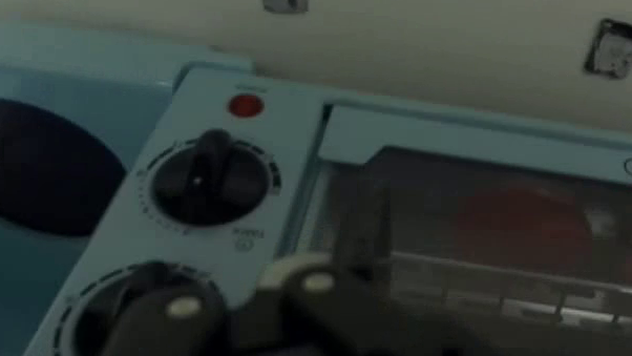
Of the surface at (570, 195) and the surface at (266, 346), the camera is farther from the surface at (570, 195).
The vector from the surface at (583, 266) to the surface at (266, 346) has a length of 0.17 m.
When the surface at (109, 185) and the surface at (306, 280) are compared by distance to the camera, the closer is the surface at (306, 280).
